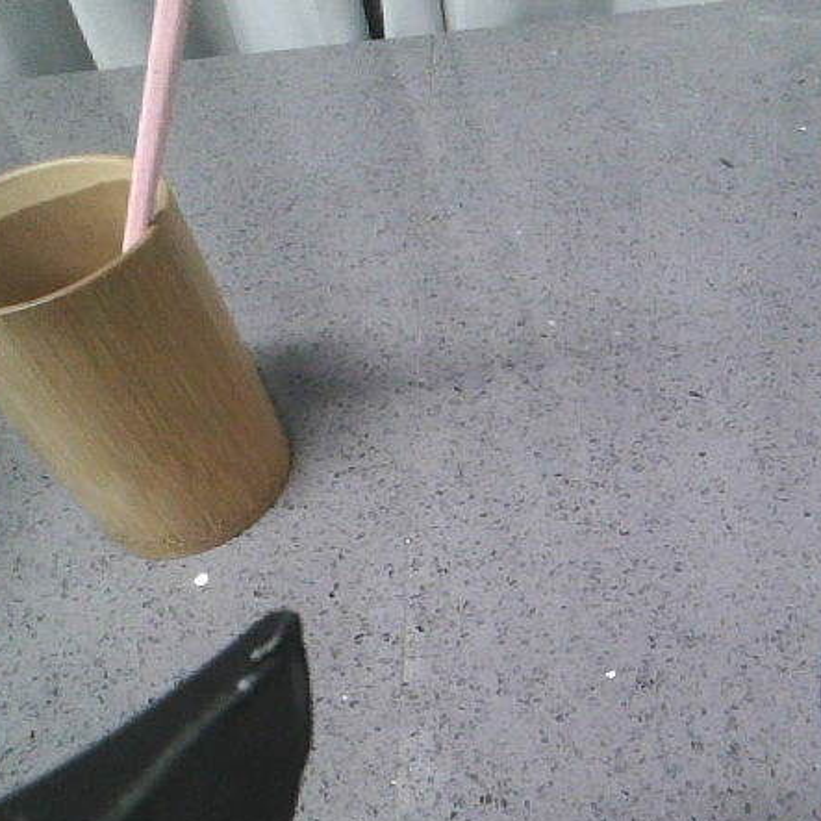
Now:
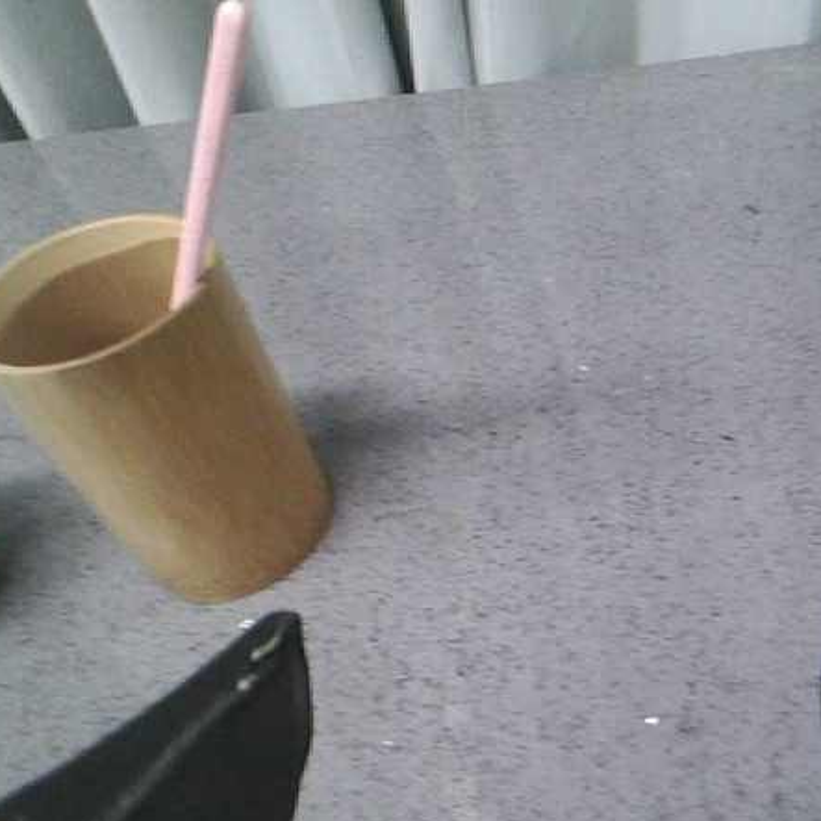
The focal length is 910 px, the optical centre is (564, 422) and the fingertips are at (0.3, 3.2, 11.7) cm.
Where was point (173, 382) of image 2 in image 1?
[123, 331]
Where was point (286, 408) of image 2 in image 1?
[244, 361]
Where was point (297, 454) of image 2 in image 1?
[255, 409]
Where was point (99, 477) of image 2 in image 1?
[47, 429]
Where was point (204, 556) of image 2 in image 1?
[158, 512]
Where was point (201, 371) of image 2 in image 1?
[153, 320]
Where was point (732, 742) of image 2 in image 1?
[691, 694]
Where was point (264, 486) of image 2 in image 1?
[220, 441]
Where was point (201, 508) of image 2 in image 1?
[155, 462]
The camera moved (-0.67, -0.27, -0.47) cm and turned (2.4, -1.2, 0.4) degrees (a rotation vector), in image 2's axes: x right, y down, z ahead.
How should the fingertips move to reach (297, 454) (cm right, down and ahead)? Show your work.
Match in image 1: (255, 409)
Lens distortion: small
Without the rotation = (255, 409) rotated by (-2.4, 1.2, -0.4) degrees = (276, 449)
Parallax in x = 276 − 297 = -21 px
Pixels from centre = 276 − 564 = -288 px
Depth = (focal length × move right − pixels from centre × move ahead) / parallax = (910 × (-0.67) − (-288) × (-0.47)) / (-21) = (-609.7 − 135.36) / (-21) = -745.06 / (-21) = 35.5 cm
Right of the camera = (x − centre x) × depth / focal length = (297 − 564) × 35.5 / 910 = -10.4 cm
Down from the camera = (y − centre y) × depth / focal length = (454 − 422) × 35.5 / 910 = 1.2 cm
Offset = (right, down, depth) − fingertips = (-10.4, 1.2, 35.5) − (0.3, 3.2, 11.7) = (-10.7, -2.0, 23.8) cm
Between the fingers? no
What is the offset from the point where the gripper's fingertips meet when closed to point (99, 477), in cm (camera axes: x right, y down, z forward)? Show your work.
Match in image 1: (47, 429)
Lens distortion: small
Without the rotation = (47, 429) rotated by (-2.4, 1.2, -0.4) degrees = (71, 470)
Parallax in x = 71 − 99 = -28 px
Pixels from centre = 71 − 564 = -493 px
Depth = (focal length × move right − pixels from centre × move ahead) / parallax = (910 × (-0.67) − (-493) × (-0.47)) / (-28) = (-609.7 − 231.71) / (-28) = -841.41 / (-28) = 30.1 cm
Right of the camera ≈ -15.2 cm
Down from the camera ≈ 1.8 cm
Offset = (right, down, depth) − fingertips = (-15.2, 1.8, 30.1) − (0.3, 3.2, 11.7) = (-15.5, -1.4, 18.4) cm
Between the fingers? no
